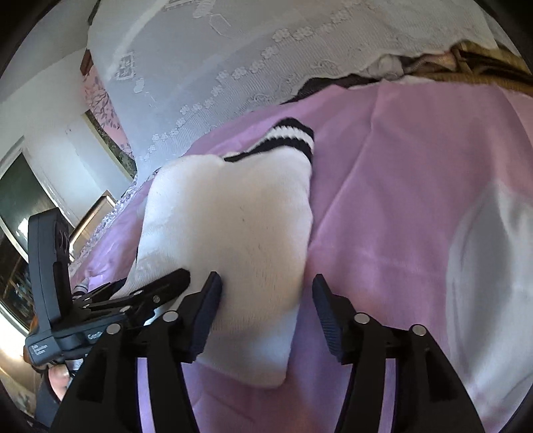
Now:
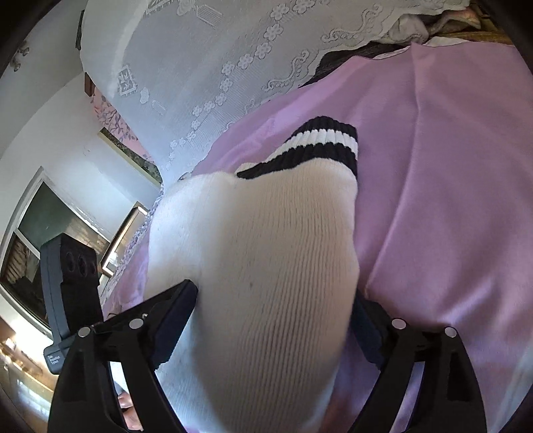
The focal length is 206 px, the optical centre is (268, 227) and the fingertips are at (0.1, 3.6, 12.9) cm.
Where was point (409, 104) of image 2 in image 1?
[364, 126]
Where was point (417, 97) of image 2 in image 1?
[372, 121]
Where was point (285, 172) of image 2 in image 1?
[263, 158]
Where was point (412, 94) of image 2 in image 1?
[369, 119]
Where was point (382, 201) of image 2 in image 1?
[330, 188]
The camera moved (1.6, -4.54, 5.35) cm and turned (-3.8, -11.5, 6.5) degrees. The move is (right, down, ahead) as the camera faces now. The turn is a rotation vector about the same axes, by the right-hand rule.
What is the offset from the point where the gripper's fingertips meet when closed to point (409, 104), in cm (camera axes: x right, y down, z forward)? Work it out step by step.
Match in image 1: (364, 126)
Lens distortion: too large to triangulate
Estimated depth ≈ 14.2 cm
Right of the camera ≈ 14.1 cm
Down from the camera ≈ -12.4 cm
From the fingertips = (right, down, depth) - fingertips = (14.1, -12.4, 14.2) - (0.1, 3.6, 12.9) = (14.0, -16.0, 1.3) cm
Would the fingertips close on that exact spot? no
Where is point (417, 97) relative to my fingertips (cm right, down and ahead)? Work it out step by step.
Match in image 1: (372, 121)
Lens distortion: too large to triangulate
Estimated depth ≈ 13.3 cm
Right of the camera ≈ 15.0 cm
Down from the camera ≈ -13.0 cm
From the fingertips = (right, down, depth) - fingertips = (15.0, -13.0, 13.3) - (0.1, 3.6, 12.9) = (14.9, -16.6, 0.4) cm
Would the fingertips close on that exact spot? no
